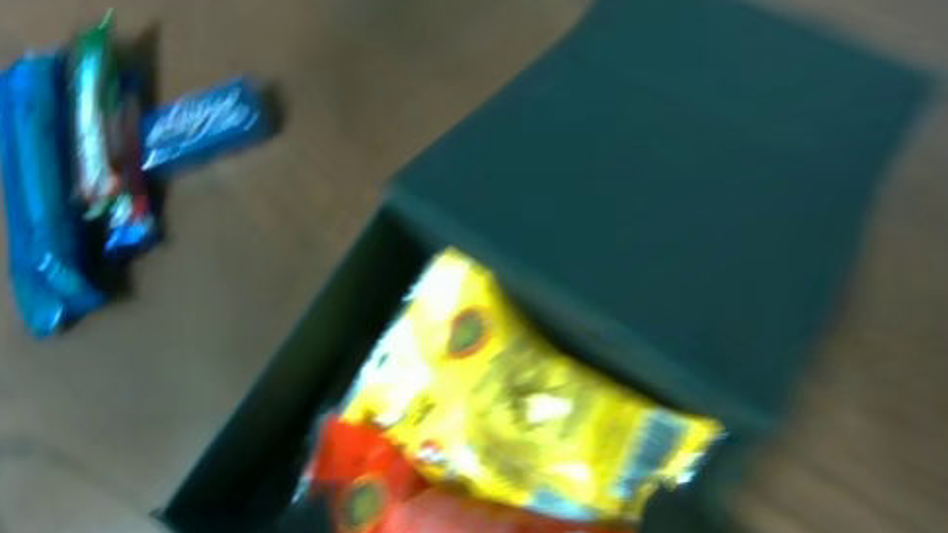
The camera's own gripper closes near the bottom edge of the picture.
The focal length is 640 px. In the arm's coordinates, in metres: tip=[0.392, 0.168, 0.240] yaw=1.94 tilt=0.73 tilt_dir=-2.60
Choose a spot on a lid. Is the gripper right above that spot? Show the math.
Lid: at (654, 182)
Going straight down, the gripper lands at: (555, 495)
Error right in the image ≈ 0.054 m
Error up in the image ≈ 0.153 m
Image right, in the arm's axes = (cos(yaw), sin(yaw)) = (cos(1.94), sin(1.94)) = (-0.361, 0.933)
Image up, in the arm's axes = (-sin(yaw), cos(yaw)) = (-0.933, -0.361)
Move = error right × image right + error up × image up = 0.054 × (-0.361, 0.933) + 0.153 × (-0.933, -0.361) = (-0.162, -0.005) m
New position = tip + move = (0.392, 0.168) + (-0.162, -0.005) = (0.230, 0.163) m
Distance to move = √((-0.162)² + (-0.005)²) = 0.162 m
Lined up (within 0.02 m)? 0.162 ≥ 0.02, so no
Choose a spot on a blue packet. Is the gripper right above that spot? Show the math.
Blue packet: at (55, 293)
Going straight down, the gripper lands at: (555, 495)
Error right in the image ≈ -0.301 m
Error up in the image ≈ 0.112 m
Image right, in the arm's axes = (cos(yaw), sin(yaw)) = (cos(1.94), sin(1.94)) = (-0.361, 0.933)
Image up, in the arm's axes = (-sin(yaw), cos(yaw)) = (-0.933, -0.361)
Move = error right × image right + error up × image up = -0.301 × (-0.361, 0.933) + 0.112 × (-0.933, -0.361) = (0.004, -0.321) m
New position = tip + move = (0.392, 0.168) + (0.004, -0.321) = (0.396, -0.153) m
Distance to move = √(0.004² + (-0.321)²) = 0.321 m
Lined up (within 0.02 m)? 0.321 ≥ 0.02, so no
